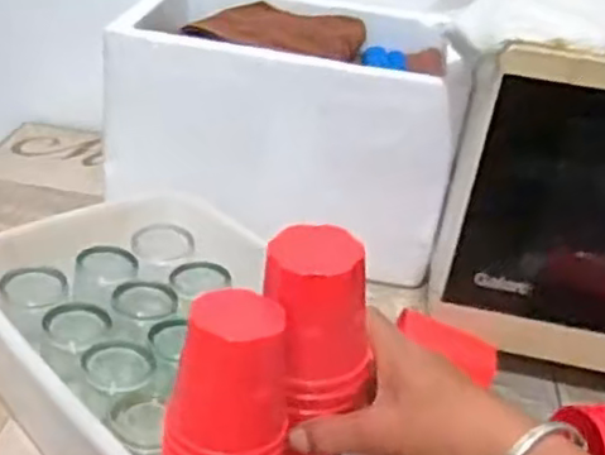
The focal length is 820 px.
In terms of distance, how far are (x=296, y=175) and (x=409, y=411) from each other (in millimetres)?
353

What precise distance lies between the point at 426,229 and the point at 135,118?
277 mm

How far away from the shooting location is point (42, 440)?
1.803 ft

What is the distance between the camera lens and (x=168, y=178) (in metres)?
0.744

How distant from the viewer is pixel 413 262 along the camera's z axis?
752 mm

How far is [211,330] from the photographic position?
1.304ft

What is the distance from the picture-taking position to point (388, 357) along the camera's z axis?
45.9 cm

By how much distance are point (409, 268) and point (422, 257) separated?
0.053 feet

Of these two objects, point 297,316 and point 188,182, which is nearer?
point 297,316

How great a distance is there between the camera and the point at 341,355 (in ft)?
1.442

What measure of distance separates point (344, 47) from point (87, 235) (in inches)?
12.05

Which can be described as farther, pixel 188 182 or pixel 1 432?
pixel 188 182

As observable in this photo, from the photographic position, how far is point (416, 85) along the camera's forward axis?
2.251ft

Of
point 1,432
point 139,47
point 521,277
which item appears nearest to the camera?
point 1,432

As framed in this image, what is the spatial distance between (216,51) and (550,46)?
0.928ft

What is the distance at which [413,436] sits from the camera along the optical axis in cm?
41.1

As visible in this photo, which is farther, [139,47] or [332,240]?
[139,47]

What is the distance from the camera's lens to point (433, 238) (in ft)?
2.435

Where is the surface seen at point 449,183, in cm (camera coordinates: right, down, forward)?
(12.7, -3.8, 72.3)

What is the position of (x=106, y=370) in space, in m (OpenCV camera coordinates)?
(-0.133, 0.097, 0.546)

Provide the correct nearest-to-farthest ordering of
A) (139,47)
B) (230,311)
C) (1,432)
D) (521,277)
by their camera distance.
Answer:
1. (230,311)
2. (1,432)
3. (521,277)
4. (139,47)

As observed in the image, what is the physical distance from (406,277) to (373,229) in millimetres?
57

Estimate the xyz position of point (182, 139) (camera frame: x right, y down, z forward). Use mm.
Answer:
(-108, -79, 733)
